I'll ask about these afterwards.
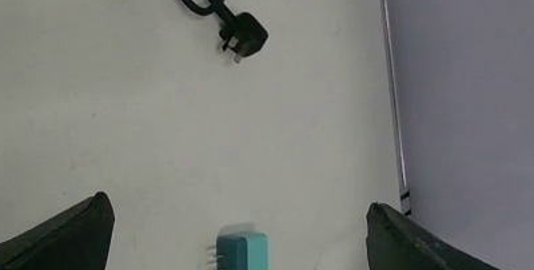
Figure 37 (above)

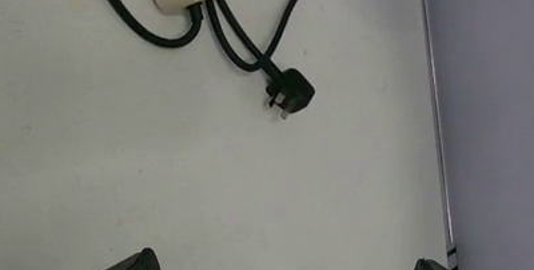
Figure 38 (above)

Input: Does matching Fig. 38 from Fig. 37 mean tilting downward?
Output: no
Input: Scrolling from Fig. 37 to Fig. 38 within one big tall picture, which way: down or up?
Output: up
